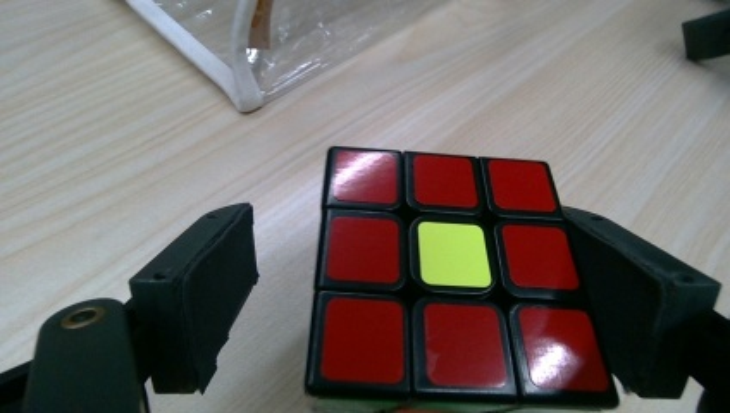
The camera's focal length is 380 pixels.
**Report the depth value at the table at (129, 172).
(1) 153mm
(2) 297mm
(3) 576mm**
1

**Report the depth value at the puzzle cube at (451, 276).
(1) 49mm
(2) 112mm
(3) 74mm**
3

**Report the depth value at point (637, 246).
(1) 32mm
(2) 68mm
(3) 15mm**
2

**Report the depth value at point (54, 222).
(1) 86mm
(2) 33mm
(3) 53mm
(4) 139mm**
4

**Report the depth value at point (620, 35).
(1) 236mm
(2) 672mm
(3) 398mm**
1

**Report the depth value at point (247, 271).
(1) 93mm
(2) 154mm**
1

